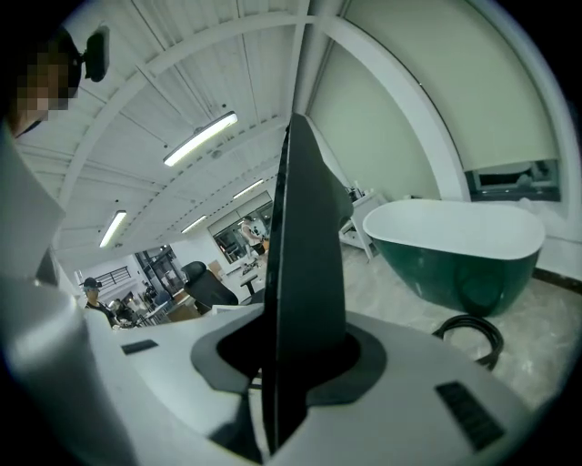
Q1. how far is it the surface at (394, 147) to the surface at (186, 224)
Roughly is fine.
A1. Roughly 597 cm

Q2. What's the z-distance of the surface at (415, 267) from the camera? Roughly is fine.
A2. Roughly 69 cm

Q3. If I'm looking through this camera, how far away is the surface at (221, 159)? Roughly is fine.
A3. Roughly 264 cm

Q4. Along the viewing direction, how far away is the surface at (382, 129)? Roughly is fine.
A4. Roughly 110 cm

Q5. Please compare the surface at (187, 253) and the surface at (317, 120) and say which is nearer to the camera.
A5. The surface at (317, 120)

